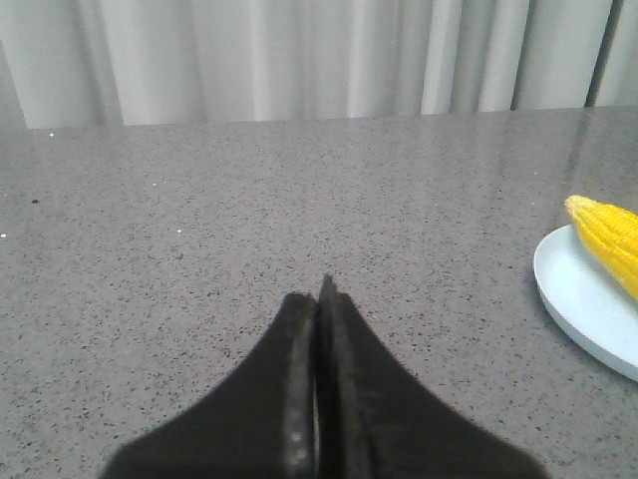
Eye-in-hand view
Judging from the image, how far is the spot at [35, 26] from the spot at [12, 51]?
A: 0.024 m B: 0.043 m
B
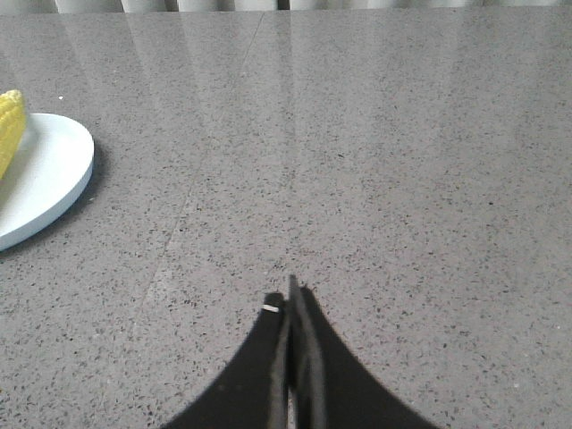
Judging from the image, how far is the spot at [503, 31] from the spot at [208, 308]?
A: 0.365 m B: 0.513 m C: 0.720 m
B
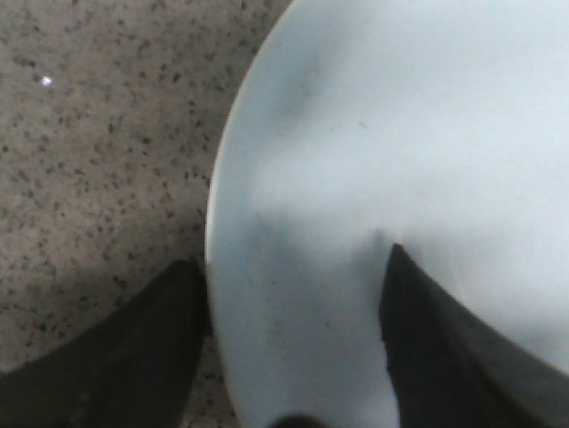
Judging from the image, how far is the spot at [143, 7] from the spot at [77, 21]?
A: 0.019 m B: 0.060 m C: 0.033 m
A
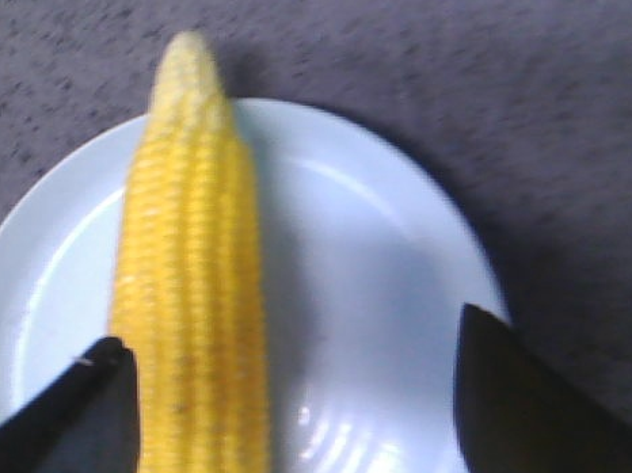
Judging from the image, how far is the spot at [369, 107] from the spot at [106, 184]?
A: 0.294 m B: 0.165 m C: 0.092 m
C
